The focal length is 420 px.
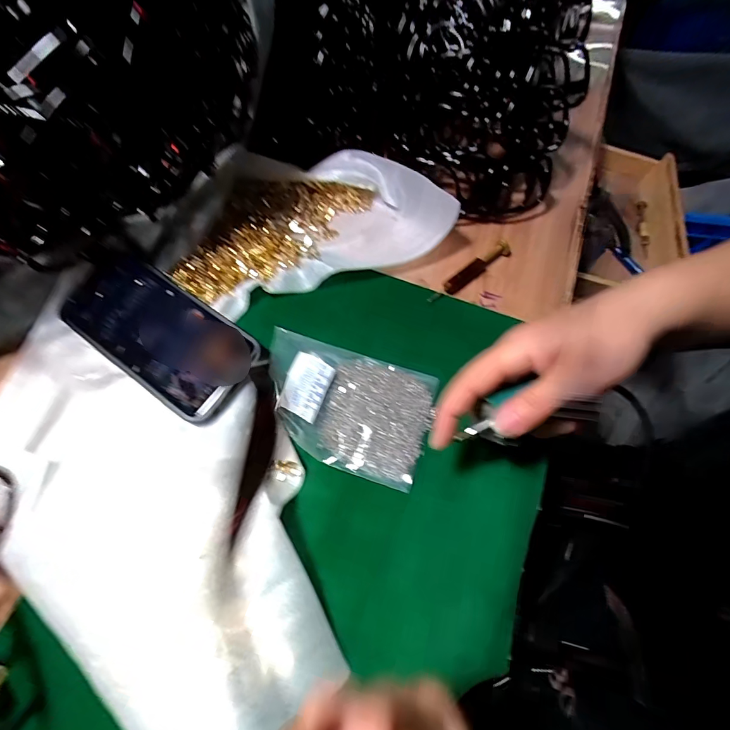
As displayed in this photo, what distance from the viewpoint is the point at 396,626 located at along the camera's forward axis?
259 millimetres

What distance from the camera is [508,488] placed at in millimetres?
293

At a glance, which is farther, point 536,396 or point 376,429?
point 376,429

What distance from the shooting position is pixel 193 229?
1.208 ft

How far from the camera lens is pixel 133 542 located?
27.6 cm

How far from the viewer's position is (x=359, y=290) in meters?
0.378

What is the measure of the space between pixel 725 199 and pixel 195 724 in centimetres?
90.9

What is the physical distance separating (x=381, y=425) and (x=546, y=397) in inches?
4.81

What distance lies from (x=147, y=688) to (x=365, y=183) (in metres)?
0.419

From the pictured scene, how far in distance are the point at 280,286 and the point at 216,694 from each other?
0.956ft

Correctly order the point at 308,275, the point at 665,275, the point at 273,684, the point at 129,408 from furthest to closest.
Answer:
the point at 308,275, the point at 129,408, the point at 665,275, the point at 273,684

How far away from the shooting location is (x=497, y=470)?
0.298 meters

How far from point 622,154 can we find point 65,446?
756 mm

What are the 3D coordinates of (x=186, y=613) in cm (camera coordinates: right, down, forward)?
(-10.4, 14.6, 24.6)

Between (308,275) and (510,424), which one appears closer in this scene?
(510,424)

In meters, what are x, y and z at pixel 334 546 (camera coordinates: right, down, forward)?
(-0.021, 0.122, 0.280)

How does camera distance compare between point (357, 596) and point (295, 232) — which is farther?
point (295, 232)

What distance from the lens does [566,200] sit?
1.431 feet

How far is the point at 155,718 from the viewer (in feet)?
0.731

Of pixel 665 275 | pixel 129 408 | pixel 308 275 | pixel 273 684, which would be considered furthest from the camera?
pixel 308 275

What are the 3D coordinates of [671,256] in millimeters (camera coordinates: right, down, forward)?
(426, -151, 582)

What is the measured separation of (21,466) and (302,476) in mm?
198

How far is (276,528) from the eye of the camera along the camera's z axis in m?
0.254
